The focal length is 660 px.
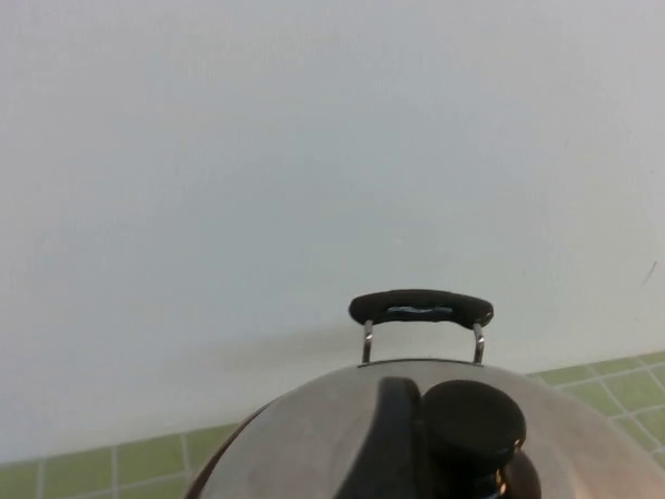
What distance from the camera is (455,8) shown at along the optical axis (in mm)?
412

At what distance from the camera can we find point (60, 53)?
0.371 meters

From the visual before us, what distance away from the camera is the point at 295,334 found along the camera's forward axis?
0.498 meters

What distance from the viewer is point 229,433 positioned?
519 mm

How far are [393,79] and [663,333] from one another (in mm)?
353

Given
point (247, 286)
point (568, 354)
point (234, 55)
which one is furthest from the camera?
point (568, 354)

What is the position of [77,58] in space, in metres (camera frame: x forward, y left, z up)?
(0.375, 0.143, 0.107)

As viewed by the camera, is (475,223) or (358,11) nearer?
(358,11)

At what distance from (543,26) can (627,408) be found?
0.310 metres

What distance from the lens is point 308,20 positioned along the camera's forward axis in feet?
1.294

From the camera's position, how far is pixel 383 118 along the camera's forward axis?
0.433 m

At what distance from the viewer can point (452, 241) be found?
0.490 metres

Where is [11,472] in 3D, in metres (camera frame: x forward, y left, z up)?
(0.482, 0.233, -0.162)

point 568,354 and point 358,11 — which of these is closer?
point 358,11

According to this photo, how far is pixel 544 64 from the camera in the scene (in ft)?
1.449

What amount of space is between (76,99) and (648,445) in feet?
1.525

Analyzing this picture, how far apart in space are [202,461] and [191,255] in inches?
6.33

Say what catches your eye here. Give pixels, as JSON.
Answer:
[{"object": "knob", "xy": [470, 428]}]
